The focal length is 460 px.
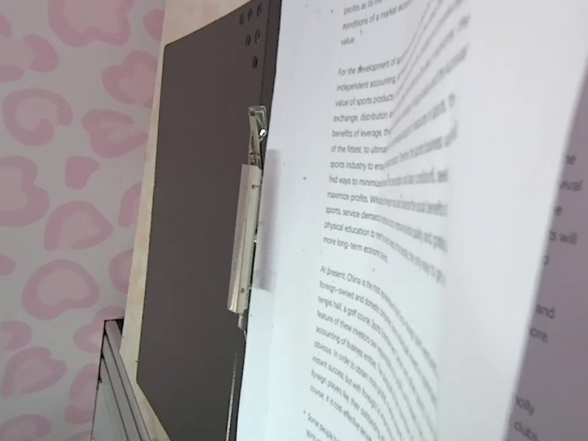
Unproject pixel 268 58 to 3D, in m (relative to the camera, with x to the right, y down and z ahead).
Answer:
(-0.012, -0.089, 0.288)

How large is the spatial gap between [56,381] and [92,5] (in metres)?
0.424

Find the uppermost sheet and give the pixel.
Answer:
[527, 91]

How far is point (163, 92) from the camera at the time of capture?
48.9 centimetres

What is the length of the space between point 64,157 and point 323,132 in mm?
479

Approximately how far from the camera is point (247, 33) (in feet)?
1.039

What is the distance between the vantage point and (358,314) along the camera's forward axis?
0.187m

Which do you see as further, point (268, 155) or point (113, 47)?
point (113, 47)

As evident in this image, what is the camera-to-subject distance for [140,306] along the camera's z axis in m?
0.534

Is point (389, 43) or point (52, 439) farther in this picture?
point (52, 439)

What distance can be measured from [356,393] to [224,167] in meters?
0.192

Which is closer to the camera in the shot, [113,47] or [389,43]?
[389,43]

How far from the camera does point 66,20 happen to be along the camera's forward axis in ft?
1.923

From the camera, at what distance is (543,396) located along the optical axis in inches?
4.33

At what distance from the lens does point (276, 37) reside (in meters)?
0.278

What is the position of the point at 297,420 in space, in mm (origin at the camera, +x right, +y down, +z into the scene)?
(4, 88, 227)

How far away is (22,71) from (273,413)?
1.600 ft

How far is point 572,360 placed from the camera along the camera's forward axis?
10.3cm
